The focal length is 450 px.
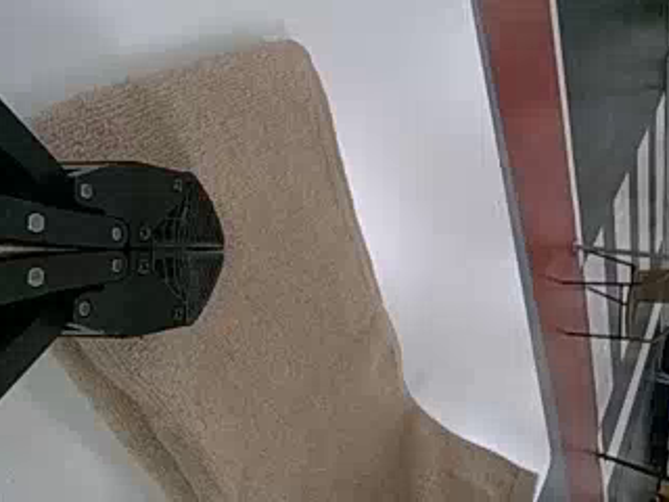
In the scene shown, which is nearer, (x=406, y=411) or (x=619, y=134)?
(x=406, y=411)

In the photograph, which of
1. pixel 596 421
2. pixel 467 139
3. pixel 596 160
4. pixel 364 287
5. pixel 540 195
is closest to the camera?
pixel 364 287

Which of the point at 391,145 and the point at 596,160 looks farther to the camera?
the point at 596,160

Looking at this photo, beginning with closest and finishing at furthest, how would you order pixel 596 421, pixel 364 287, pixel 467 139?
pixel 364 287
pixel 467 139
pixel 596 421

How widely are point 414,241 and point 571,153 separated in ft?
10.563

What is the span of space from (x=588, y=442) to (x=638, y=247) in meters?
2.317

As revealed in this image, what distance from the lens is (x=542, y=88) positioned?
255.0 cm

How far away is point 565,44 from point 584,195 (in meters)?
1.202

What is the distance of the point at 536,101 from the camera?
2.503 m

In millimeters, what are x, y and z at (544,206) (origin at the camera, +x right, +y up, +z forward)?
(1342, 287, 2777)

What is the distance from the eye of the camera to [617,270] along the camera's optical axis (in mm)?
4311

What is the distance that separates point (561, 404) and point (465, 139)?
3838 mm

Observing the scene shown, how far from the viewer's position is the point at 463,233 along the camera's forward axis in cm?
42.6

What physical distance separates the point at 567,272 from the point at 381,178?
135.18 inches

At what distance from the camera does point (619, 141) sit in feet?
13.118

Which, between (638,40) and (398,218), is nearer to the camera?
(398,218)

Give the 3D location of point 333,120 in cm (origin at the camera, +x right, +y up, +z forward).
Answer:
(0.0, 8.4, 29.3)

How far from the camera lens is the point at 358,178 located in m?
0.316

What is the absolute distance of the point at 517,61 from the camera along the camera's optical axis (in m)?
2.283

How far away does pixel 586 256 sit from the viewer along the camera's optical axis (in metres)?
3.552

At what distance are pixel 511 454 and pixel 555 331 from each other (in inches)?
117.65

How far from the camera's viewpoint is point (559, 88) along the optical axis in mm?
2753

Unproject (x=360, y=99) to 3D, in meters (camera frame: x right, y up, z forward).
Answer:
(0.018, 0.103, 0.307)
